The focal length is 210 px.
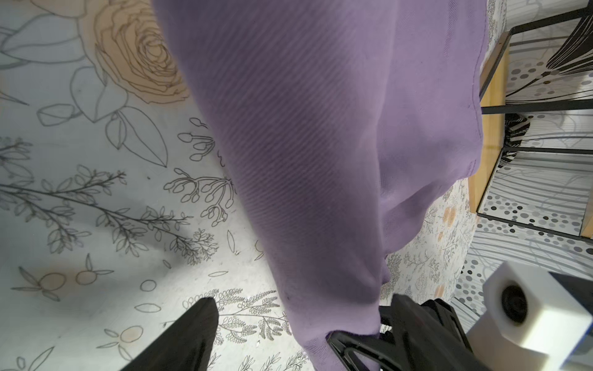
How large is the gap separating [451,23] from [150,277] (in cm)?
30.1

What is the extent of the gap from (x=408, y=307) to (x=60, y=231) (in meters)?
0.136

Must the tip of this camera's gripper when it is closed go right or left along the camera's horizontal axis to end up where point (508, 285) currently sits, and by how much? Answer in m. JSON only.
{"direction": "right", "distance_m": 0.123}

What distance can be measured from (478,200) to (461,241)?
102 mm

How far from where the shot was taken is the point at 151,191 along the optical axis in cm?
9.3

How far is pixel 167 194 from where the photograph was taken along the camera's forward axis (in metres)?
0.097

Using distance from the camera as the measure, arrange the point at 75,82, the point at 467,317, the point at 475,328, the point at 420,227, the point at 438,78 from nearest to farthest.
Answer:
the point at 75,82 → the point at 475,328 → the point at 438,78 → the point at 420,227 → the point at 467,317

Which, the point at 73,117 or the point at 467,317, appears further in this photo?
the point at 467,317

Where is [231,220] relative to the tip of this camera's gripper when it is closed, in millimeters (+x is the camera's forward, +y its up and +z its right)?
(25, 31, -38)

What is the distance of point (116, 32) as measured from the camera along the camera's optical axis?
7.7 centimetres

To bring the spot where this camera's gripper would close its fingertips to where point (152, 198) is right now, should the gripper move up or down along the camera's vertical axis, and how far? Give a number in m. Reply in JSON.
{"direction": "up", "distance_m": 0.045}

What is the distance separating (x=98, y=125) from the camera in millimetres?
79

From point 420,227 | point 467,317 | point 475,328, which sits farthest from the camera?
point 467,317

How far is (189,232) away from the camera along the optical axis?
0.107m

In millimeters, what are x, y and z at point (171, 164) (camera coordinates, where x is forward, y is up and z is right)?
(96, 9, -58)

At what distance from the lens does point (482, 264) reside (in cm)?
60.7

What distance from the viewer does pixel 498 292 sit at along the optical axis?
0.125m

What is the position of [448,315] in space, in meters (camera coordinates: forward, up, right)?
(0.177, -0.104, 0.128)

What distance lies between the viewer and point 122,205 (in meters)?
0.088

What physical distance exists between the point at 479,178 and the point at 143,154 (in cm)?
59.3

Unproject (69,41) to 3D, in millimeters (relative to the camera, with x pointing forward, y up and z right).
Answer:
(70, 46, -78)

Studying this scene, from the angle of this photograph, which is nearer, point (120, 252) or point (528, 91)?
point (120, 252)

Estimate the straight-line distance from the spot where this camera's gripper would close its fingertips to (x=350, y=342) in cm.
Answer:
8.4

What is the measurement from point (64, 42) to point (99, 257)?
75 mm

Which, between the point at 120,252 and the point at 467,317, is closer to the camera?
the point at 120,252

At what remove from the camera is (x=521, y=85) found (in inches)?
19.08

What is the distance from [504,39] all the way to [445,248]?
388 mm
